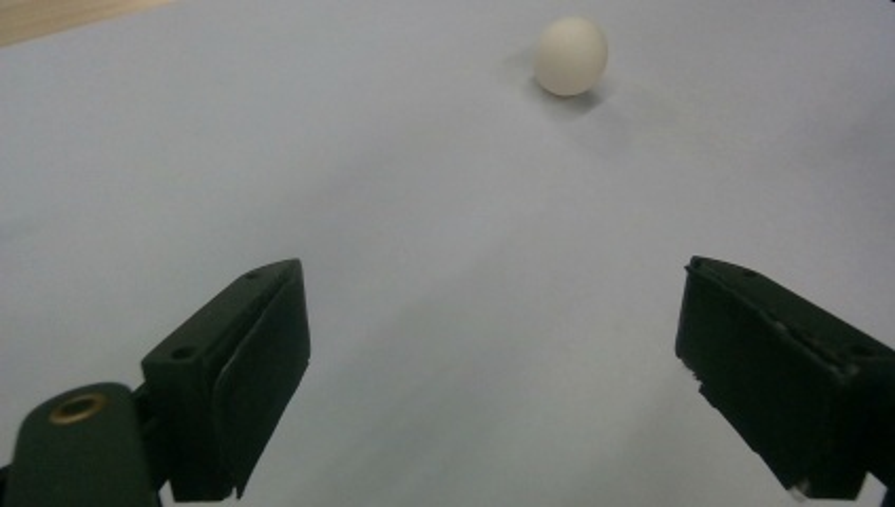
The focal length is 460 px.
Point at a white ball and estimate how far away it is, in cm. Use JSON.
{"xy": [573, 49], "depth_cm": 23.0}
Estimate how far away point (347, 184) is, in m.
0.215
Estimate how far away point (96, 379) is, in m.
0.161
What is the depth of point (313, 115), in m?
0.237
